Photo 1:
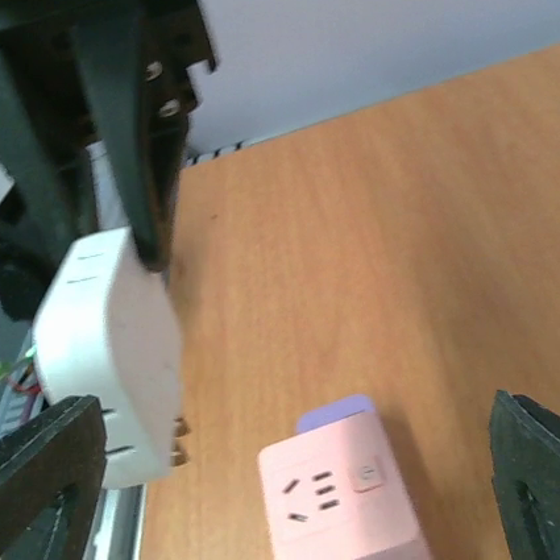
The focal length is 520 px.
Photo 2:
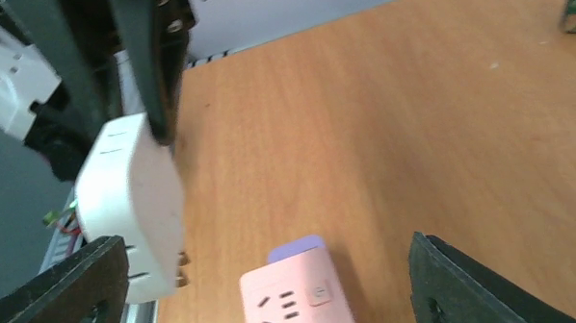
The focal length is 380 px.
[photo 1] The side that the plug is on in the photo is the left.
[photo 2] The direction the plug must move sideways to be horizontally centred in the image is right.
